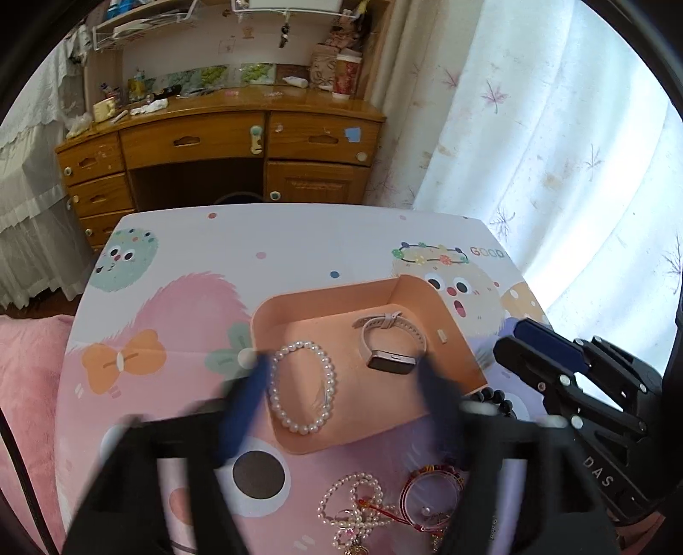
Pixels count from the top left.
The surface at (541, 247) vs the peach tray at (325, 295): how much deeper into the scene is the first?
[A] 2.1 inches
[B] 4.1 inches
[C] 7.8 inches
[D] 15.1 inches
B
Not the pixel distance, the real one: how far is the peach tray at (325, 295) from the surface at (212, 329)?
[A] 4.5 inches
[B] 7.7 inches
A
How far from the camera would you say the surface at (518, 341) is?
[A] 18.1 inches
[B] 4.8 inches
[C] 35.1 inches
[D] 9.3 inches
B
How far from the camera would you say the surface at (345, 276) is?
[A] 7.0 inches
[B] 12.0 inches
B
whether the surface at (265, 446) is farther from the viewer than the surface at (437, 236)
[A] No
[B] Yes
A
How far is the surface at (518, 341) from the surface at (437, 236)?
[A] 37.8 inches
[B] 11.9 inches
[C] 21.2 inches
B
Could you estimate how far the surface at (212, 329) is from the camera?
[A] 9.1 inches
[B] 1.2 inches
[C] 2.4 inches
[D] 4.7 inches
A
